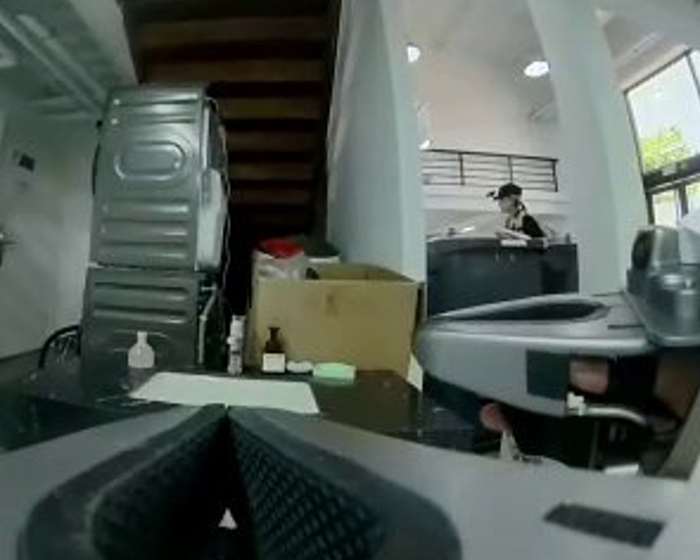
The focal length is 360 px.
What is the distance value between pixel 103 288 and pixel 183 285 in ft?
1.15

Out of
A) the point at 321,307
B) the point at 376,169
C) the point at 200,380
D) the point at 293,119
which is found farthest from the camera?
the point at 293,119

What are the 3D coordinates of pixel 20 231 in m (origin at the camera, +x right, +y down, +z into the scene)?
(-2.714, -0.346, 2.140)

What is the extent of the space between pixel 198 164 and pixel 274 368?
871mm

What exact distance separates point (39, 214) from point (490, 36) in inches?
157.92

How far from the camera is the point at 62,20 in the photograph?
141.2cm

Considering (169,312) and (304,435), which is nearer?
(304,435)

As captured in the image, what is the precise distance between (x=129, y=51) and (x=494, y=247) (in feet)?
7.43

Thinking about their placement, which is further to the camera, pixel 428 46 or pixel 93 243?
pixel 428 46

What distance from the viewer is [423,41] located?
2316 mm

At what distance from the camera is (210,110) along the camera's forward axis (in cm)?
137.3

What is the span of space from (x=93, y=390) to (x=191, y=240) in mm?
784

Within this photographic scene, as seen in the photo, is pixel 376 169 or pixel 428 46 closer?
pixel 376 169

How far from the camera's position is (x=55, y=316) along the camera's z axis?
2.71 m

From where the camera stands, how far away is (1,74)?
156.5 centimetres

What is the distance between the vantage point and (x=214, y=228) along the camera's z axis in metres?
1.41

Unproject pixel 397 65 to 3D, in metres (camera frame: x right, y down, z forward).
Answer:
(0.254, -0.916, 1.451)

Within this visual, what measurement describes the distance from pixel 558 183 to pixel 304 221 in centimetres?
284.1

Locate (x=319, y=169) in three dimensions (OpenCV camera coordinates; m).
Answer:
(-0.210, -0.844, 2.695)

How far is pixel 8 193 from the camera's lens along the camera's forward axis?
6.319 ft

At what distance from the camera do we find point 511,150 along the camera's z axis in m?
3.68

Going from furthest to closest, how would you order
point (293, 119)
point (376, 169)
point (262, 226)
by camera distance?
point (262, 226), point (293, 119), point (376, 169)

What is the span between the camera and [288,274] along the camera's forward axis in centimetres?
135.0
